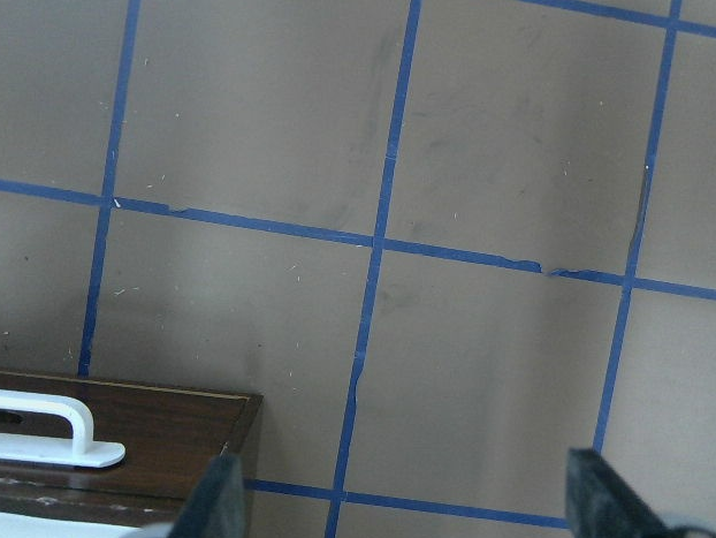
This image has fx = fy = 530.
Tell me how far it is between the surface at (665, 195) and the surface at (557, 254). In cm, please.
11.6 cm

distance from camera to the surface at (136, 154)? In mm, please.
474 mm

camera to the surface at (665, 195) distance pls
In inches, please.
19.6 in

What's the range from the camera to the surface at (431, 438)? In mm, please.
503 mm

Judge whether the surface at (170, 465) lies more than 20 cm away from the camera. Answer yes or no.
yes

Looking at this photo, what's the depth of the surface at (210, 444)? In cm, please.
39.4 cm

